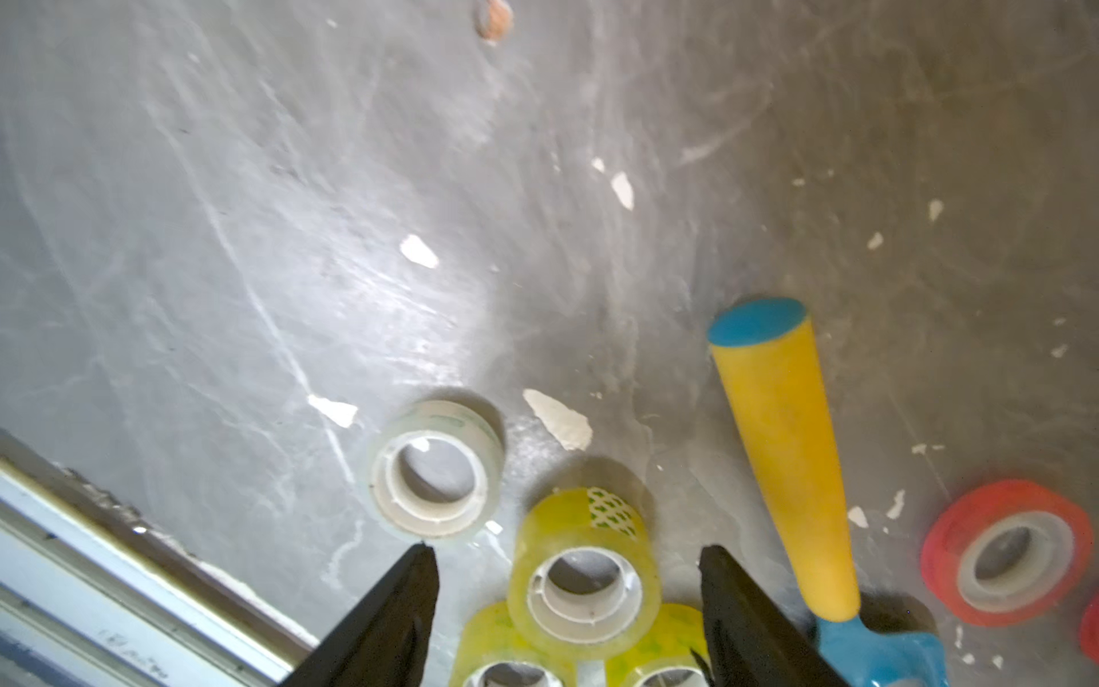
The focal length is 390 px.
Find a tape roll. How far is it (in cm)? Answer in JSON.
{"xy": [577, 626], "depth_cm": 13.3}
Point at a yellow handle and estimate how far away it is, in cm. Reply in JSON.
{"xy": [761, 337], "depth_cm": 9.6}
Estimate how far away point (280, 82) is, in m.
0.100
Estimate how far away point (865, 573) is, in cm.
14.2
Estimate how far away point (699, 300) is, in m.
0.116
